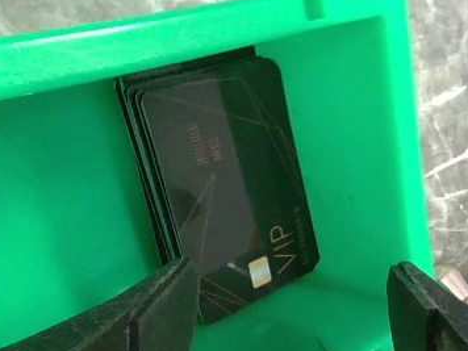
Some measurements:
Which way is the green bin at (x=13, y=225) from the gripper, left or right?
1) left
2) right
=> 1
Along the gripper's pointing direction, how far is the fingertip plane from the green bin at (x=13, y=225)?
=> 1.8 centimetres
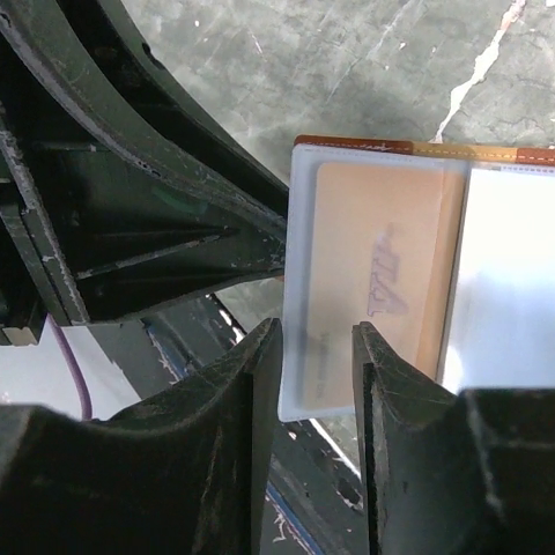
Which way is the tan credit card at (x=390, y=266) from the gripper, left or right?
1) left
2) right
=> 2
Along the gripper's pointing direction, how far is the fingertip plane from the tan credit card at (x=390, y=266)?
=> 1.9 centimetres
